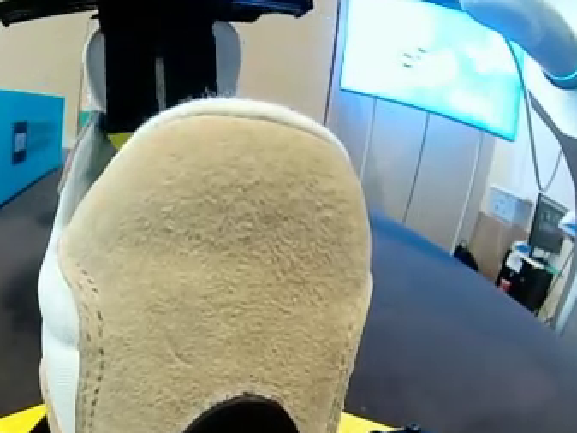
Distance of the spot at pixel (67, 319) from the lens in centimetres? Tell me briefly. Looks like 5.4 centimeters.
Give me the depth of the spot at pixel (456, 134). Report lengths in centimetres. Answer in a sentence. I'd say 252.2 centimeters.
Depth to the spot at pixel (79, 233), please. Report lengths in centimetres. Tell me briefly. Somewhere near 5.6 centimeters.
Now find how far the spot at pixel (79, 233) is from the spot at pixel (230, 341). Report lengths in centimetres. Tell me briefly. About 3.3 centimeters apart.
